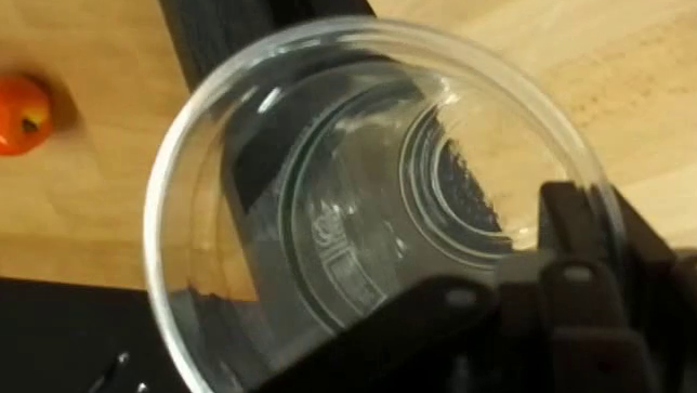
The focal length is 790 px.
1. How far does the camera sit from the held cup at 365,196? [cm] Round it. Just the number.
22
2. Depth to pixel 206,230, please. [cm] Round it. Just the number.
21
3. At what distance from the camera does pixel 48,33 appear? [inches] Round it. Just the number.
30
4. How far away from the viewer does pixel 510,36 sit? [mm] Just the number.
429
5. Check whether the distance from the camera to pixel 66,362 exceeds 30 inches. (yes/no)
yes
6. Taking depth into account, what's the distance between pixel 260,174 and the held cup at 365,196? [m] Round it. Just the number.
0.03
